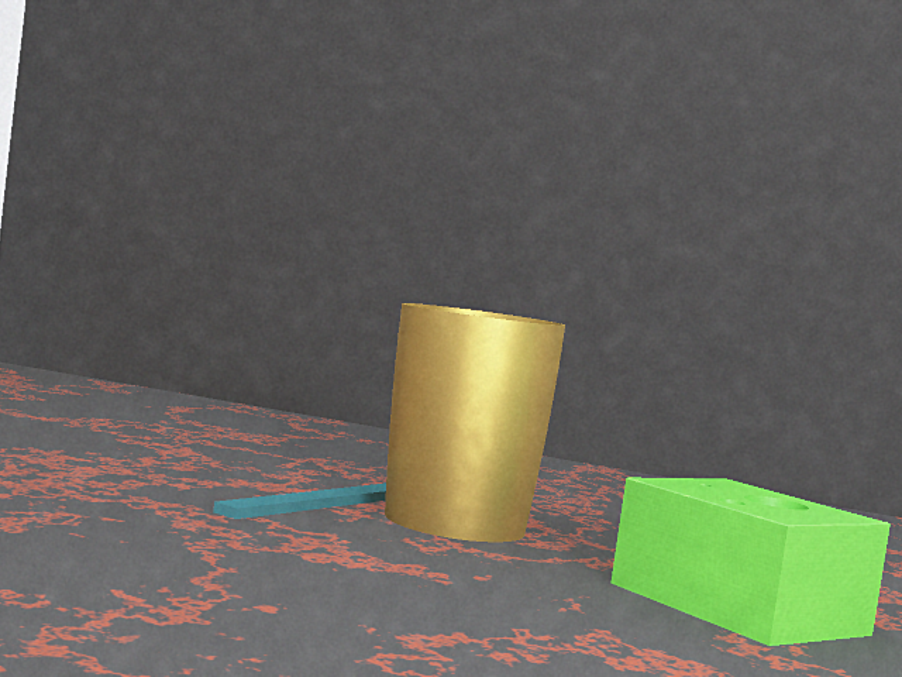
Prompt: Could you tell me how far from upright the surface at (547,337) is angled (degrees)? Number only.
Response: 1

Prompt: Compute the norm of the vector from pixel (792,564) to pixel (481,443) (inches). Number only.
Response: 6

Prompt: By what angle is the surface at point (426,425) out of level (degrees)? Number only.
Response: 87

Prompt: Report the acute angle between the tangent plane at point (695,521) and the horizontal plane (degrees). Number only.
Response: 90

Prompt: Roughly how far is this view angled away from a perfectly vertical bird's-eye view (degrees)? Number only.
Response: 87

